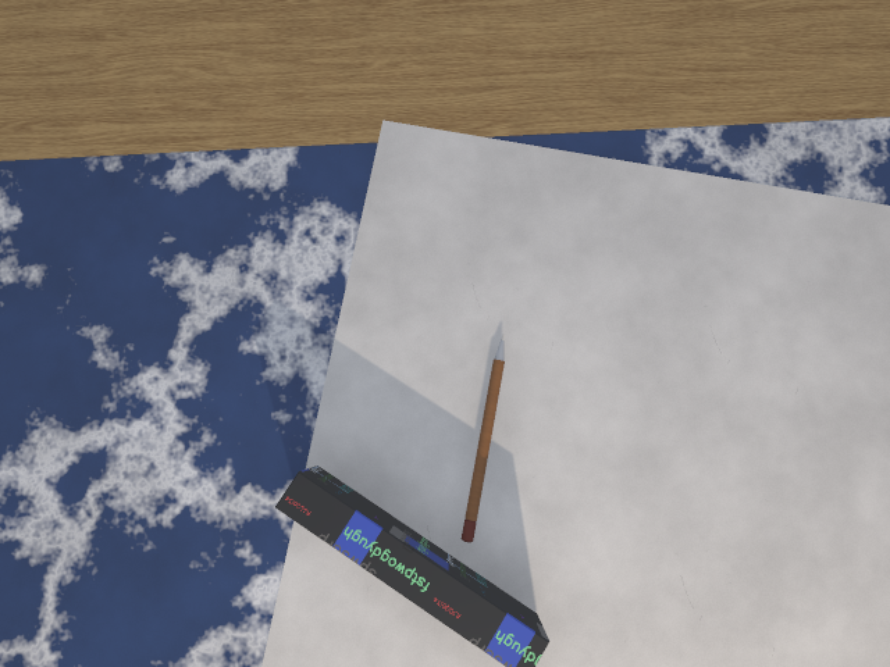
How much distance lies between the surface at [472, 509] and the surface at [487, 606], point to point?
6 cm
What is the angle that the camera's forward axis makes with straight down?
9 degrees
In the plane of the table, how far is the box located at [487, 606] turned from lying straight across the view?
33 degrees
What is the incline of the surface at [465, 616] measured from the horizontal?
0 degrees
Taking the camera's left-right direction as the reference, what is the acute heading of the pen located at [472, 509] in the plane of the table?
79 degrees
